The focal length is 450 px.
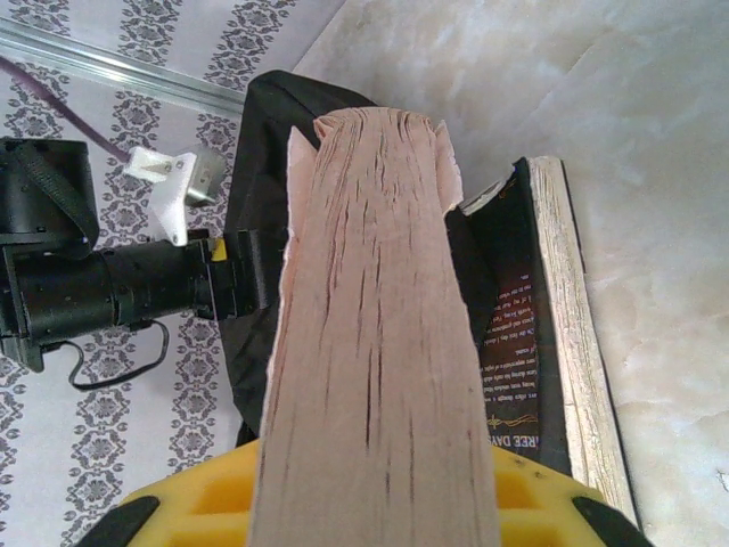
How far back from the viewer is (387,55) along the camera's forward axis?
0.459m

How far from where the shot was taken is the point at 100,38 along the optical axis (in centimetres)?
68.0

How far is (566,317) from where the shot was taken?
238mm

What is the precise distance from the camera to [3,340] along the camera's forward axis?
26.8 cm

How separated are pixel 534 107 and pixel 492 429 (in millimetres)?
208

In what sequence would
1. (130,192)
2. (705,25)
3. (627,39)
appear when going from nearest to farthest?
(705,25) → (627,39) → (130,192)

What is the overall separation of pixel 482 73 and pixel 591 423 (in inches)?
10.10

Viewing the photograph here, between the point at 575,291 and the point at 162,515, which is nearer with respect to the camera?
the point at 162,515

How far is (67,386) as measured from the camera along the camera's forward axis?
655 millimetres

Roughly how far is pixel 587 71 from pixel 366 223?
255 mm

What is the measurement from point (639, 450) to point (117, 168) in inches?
31.05

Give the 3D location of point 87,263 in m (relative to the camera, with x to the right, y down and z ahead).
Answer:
(-0.178, -0.009, 0.284)

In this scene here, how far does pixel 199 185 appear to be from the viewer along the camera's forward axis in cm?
33.1

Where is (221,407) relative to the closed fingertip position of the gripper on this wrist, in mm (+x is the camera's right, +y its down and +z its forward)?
(-246, 185, 671)

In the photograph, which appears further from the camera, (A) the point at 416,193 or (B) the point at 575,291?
(B) the point at 575,291

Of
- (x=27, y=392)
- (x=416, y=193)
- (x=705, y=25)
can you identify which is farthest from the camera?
(x=27, y=392)

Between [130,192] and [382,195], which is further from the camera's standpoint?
[130,192]

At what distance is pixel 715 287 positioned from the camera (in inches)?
7.73

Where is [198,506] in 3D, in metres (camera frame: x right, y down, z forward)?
(-0.023, 0.031, 0.061)

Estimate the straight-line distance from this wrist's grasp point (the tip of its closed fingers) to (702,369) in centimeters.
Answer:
18.2

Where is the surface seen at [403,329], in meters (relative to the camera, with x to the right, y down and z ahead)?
(0.005, 0.007, 0.063)

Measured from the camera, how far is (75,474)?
0.645 metres

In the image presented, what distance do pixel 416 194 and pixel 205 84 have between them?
0.832 meters

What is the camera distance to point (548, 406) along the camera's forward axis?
9.34 inches

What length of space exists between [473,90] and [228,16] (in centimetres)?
46.5

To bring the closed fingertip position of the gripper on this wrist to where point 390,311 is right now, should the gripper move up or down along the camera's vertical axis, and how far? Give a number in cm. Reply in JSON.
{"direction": "up", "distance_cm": 3.1}

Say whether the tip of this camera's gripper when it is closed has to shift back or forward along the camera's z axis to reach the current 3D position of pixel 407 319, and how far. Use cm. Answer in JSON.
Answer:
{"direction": "back", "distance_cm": 2.9}
